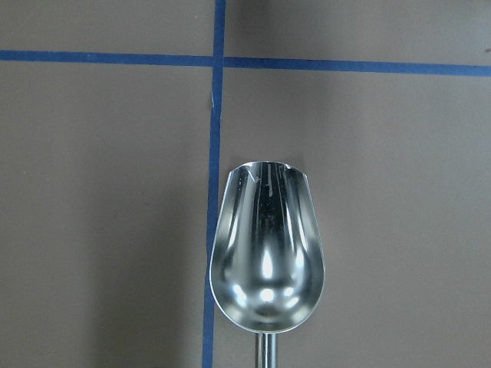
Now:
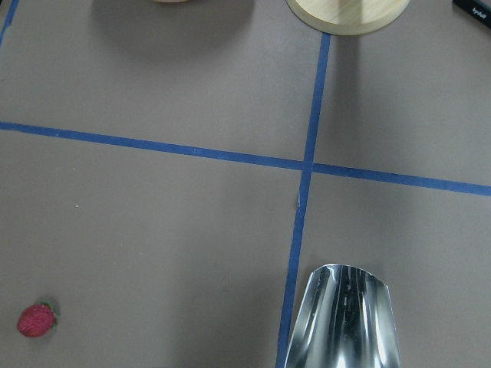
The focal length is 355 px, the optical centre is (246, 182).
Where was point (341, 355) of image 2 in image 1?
[267, 247]
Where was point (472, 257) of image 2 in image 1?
[389, 137]
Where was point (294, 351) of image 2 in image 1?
[220, 251]
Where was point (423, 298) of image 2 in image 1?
[344, 184]
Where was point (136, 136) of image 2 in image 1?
[16, 47]
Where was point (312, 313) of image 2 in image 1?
[234, 213]
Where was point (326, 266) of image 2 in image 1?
[244, 165]
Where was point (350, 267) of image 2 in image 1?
[269, 163]
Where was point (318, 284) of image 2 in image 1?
[240, 183]
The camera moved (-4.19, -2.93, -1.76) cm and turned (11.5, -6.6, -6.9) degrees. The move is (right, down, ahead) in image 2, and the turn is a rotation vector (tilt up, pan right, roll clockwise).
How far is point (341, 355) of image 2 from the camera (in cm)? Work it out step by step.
In image 1: (267, 247)
Lens distortion: small
With the camera's turn undone = (267, 247) rotated by (-11.5, 6.6, 6.9) degrees = (298, 331)
Parallax in x = 298 − 341 = -43 px
Pixels from centre = 298 − 246 = 52 px
Depth = (focal length × move right − pixels from centre × move ahead) ÷ parallax = (355 × (-4.19) − 52 × (-1.76)) ÷ (-43) = (-1487.45 − (-91.52)) ÷ (-43) = -1395.93 ÷ (-43) = 32.5 cm
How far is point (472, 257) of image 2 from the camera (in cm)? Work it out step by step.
In image 1: (389, 137)
Lens distortion: small
With the camera's turn undone = (389, 137) rotated by (-11.5, 6.6, 6.9) degrees = (439, 229)
Parallax in x = 439 − 472 = -33 px
Pixels from centre = 439 − 246 = 193 px
Depth = (focal length × move right − pixels from centre × move ahead) ÷ parallax = (355 × (-4.19) − 193 × (-1.76)) ÷ (-33) = (-1487.45 − (-339.68)) ÷ (-33) = -1147.77 ÷ (-33) = 34.8 cm
